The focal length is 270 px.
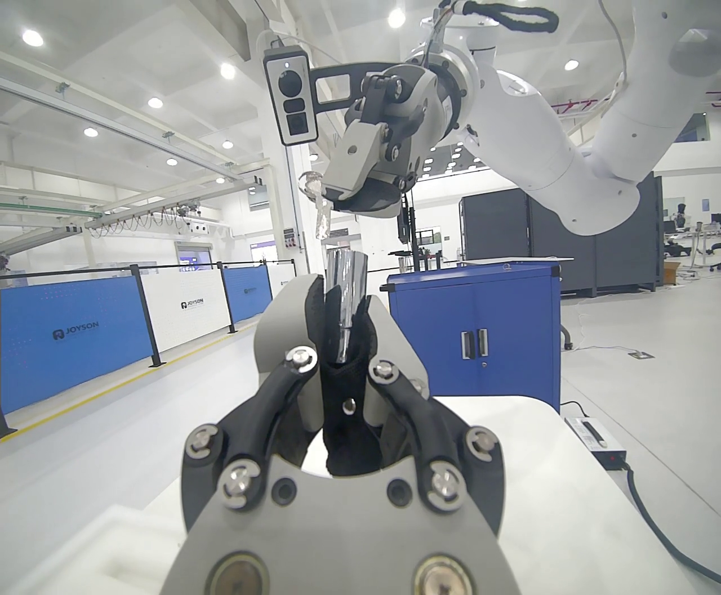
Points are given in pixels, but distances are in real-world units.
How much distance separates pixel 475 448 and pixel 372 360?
0.130 ft

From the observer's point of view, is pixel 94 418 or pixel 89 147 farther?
pixel 89 147

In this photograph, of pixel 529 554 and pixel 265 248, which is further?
pixel 265 248

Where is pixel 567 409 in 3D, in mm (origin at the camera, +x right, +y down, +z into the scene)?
(1176, 566, 1360)

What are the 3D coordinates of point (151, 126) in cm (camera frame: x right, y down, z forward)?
(-328.6, -298.9, 434.7)

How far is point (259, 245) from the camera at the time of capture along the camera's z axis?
6.589 m

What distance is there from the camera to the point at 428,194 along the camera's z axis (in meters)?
6.343

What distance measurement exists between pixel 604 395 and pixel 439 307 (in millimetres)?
1298

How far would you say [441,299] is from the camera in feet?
3.400

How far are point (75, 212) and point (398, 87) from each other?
7346 mm

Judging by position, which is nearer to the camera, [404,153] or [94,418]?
[404,153]

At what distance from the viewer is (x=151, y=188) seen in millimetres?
5938

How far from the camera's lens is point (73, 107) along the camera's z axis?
3.174m

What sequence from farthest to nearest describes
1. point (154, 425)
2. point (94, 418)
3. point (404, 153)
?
point (94, 418), point (154, 425), point (404, 153)

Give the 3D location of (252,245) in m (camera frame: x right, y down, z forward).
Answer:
(-2.252, -1.395, 6.581)

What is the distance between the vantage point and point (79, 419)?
194.0 centimetres

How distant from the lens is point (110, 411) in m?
2.044

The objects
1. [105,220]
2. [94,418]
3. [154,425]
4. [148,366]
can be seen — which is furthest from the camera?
[105,220]

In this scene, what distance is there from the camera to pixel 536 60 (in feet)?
13.869

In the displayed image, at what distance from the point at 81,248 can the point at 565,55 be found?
9393 millimetres

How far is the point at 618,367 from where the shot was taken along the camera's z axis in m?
1.694

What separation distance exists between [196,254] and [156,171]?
6.127 feet

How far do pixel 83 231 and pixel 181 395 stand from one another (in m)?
5.352
